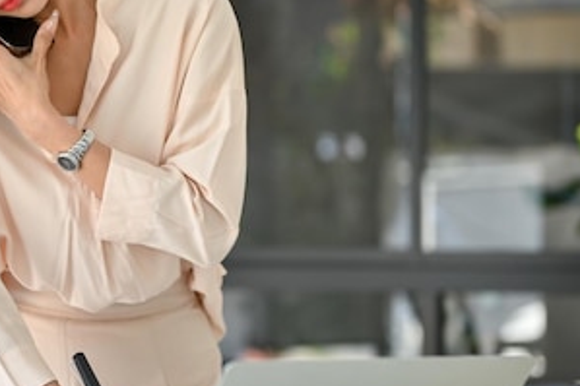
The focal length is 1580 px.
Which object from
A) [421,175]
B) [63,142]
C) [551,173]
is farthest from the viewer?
[551,173]

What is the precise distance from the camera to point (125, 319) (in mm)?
2062

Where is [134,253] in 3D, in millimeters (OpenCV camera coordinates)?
(-195, 76, 1989)

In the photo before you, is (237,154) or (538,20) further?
(538,20)

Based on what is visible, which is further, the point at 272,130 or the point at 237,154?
the point at 272,130

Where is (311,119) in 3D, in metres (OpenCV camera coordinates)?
(0.10, -0.35, 7.64)

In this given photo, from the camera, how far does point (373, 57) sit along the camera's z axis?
763 cm

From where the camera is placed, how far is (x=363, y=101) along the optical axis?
7.62 meters

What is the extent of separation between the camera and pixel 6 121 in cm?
202

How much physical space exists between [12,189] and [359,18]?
5757 mm

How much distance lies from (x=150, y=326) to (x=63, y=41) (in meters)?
0.40

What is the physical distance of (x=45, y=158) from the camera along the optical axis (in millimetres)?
2018

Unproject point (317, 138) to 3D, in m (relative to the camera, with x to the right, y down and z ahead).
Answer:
(0.13, -0.26, 7.65)

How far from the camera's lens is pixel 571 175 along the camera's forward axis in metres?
7.04

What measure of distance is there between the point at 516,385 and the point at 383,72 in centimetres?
627

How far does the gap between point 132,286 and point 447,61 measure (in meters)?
6.03

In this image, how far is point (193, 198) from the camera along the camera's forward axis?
6.17 ft

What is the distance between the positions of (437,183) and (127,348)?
18.2 ft

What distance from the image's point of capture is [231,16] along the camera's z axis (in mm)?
2032

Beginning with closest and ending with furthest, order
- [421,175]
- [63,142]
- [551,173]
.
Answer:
[63,142]
[421,175]
[551,173]

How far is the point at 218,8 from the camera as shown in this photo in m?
2.02

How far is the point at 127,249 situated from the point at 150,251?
0.05 meters

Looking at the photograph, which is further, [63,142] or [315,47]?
[315,47]
